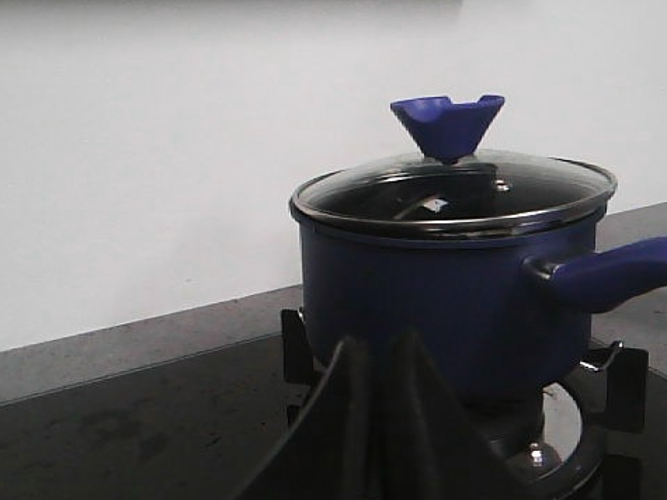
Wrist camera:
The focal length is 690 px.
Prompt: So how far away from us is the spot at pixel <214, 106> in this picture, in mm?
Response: 578 mm.

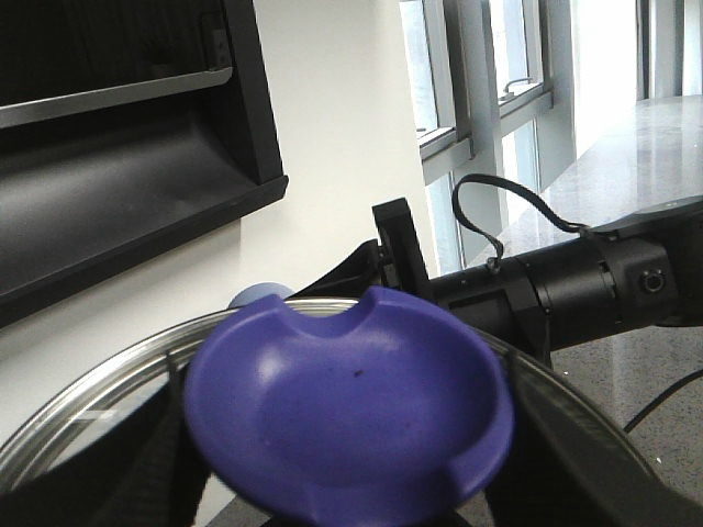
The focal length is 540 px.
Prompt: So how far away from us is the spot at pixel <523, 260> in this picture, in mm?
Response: 300 mm.

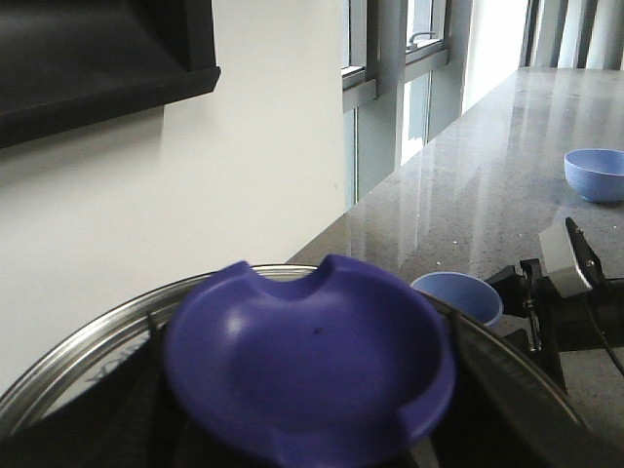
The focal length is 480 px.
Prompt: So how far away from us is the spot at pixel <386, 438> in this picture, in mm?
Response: 74 mm.

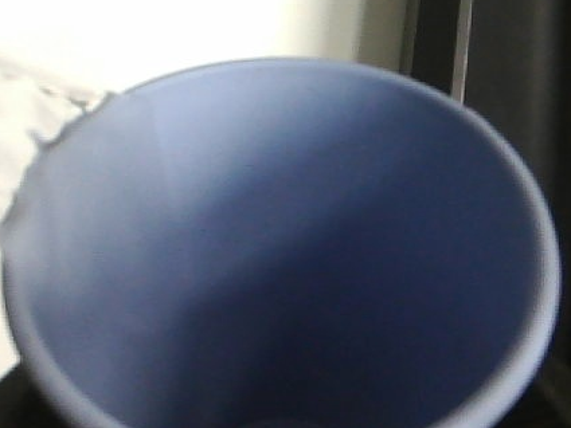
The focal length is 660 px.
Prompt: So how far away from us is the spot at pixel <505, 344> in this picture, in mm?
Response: 98 mm.

